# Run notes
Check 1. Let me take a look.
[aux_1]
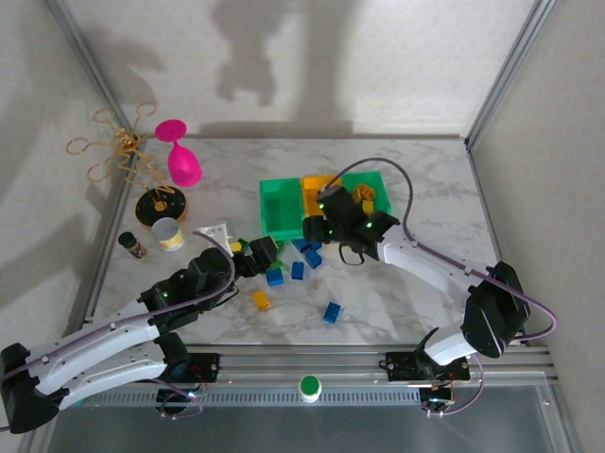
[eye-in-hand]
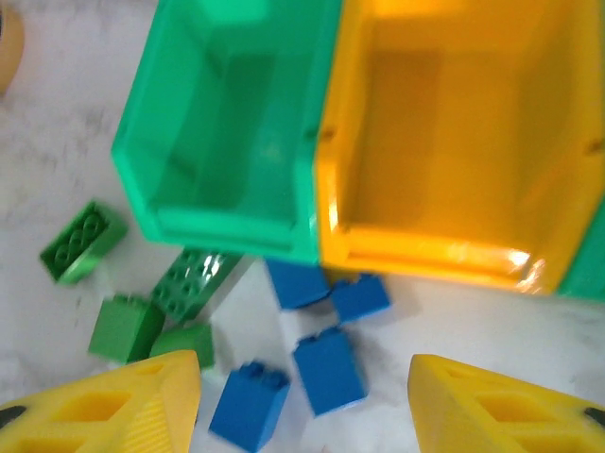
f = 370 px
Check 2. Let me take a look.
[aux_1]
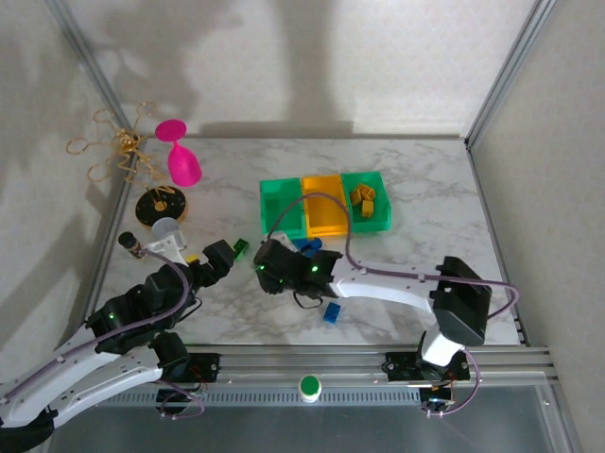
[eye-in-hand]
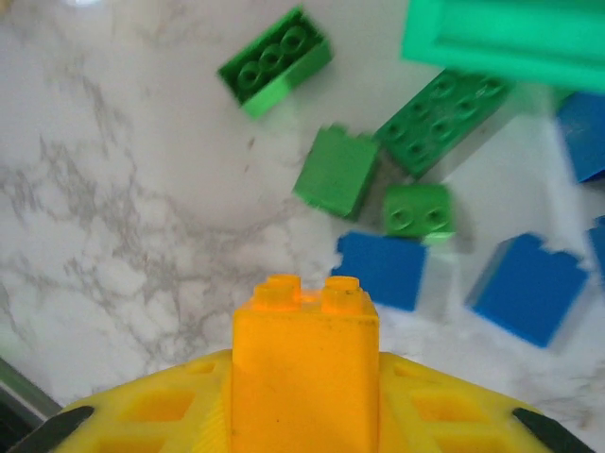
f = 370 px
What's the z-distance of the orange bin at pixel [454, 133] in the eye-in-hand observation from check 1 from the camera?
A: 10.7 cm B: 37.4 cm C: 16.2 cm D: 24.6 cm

D: 24.6 cm

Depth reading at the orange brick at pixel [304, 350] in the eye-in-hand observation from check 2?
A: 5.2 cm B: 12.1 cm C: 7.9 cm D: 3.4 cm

C: 7.9 cm

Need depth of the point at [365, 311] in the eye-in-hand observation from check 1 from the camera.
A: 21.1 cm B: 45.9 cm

A: 21.1 cm

